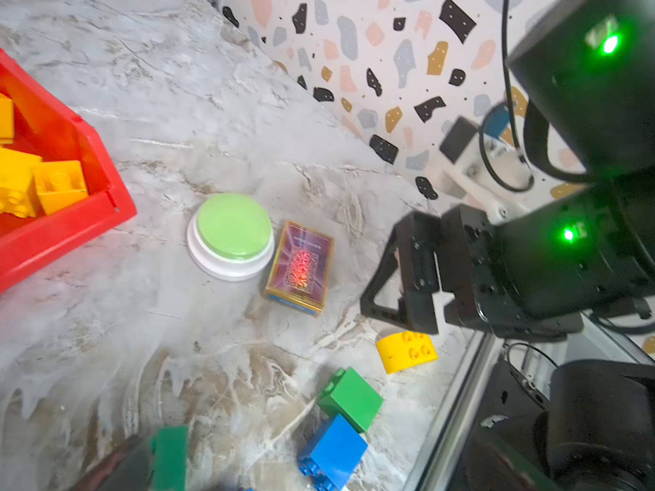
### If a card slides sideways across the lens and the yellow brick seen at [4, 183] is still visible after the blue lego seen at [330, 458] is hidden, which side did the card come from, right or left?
right

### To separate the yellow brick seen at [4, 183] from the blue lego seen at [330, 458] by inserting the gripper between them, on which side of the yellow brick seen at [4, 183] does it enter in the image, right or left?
right

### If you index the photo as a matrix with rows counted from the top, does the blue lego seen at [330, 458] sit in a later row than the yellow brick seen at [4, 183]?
yes

